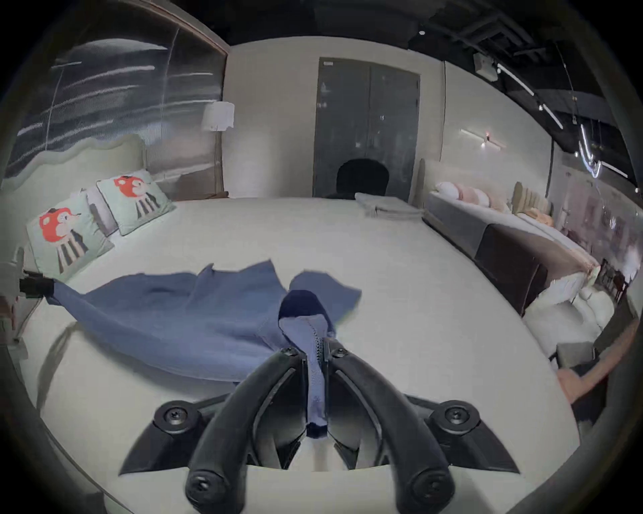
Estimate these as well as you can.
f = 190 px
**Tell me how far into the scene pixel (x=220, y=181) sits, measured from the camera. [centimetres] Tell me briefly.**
Seen from the camera, pixel (x=220, y=181) lies at a depth of 236.4 centimetres.

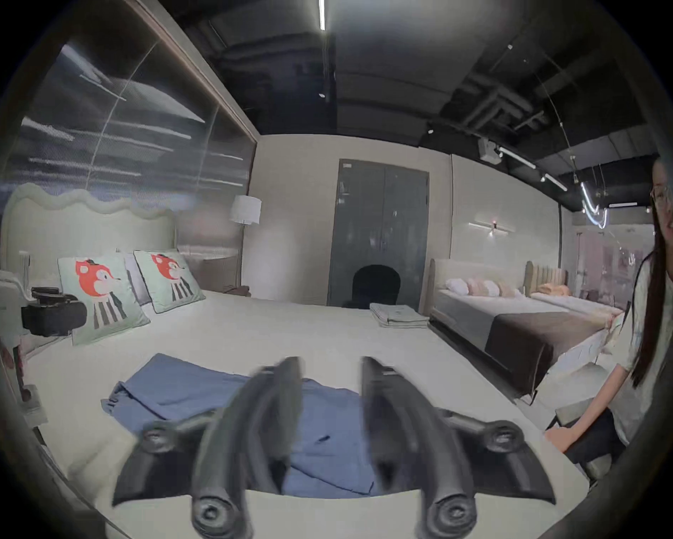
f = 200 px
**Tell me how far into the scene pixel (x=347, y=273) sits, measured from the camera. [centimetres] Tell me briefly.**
Seen from the camera, pixel (x=347, y=273) lies at a depth of 295.9 centimetres.

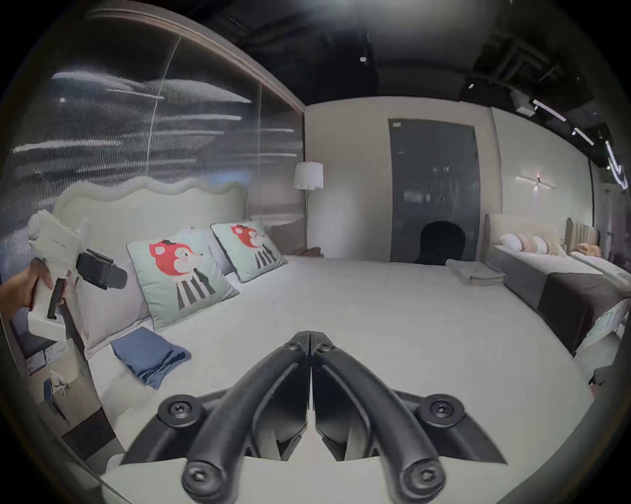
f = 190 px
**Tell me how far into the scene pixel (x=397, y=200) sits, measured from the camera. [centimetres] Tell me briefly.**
Seen from the camera, pixel (x=397, y=200) lies at a depth of 254.1 centimetres.

